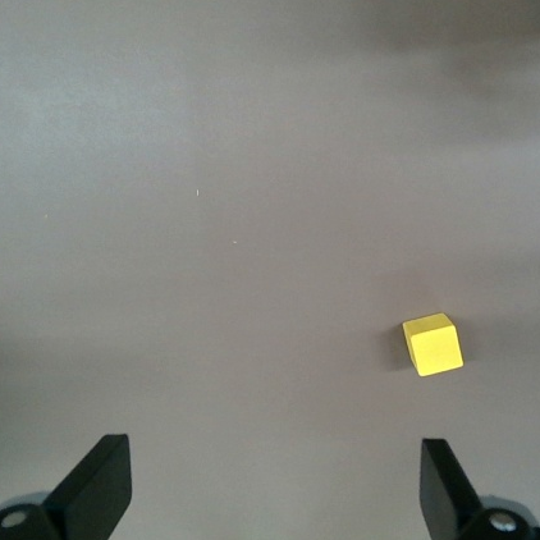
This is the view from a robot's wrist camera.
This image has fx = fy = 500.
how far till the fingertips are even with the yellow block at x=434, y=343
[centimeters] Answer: approximately 36.4 centimeters
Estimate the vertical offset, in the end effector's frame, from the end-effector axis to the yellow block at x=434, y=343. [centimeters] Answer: 6.1 centimeters down
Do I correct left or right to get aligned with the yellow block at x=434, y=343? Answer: right
